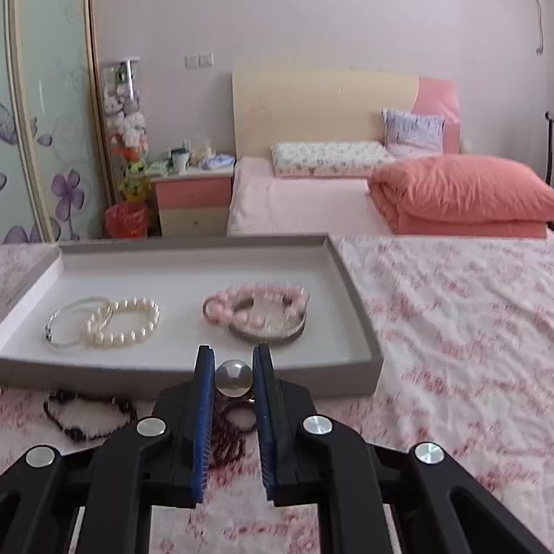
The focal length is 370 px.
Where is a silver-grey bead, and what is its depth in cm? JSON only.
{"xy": [233, 376], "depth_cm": 12.2}
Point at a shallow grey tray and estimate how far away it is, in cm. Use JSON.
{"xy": [359, 295], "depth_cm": 28.5}
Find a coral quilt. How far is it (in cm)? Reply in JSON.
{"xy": [465, 195], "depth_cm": 101.3}
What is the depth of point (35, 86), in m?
1.424
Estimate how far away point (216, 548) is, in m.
0.145
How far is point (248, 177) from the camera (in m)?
1.854
